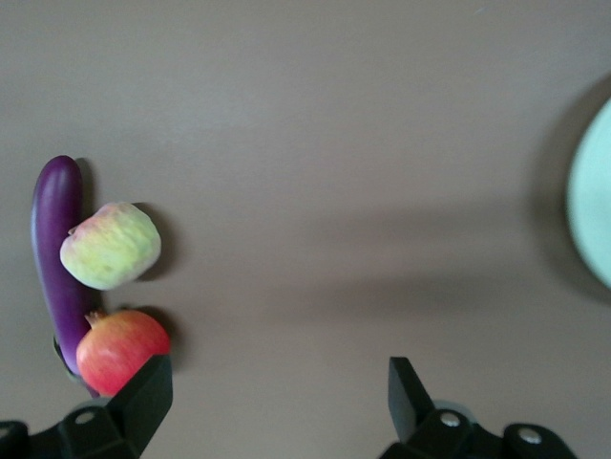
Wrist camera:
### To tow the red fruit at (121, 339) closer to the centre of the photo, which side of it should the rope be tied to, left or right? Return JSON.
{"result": "right"}

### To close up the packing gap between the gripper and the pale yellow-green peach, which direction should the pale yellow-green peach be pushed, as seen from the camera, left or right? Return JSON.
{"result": "right"}

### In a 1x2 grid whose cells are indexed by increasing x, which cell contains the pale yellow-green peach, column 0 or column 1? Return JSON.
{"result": "column 0"}

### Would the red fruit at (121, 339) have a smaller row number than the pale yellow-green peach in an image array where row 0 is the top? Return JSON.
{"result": "no"}

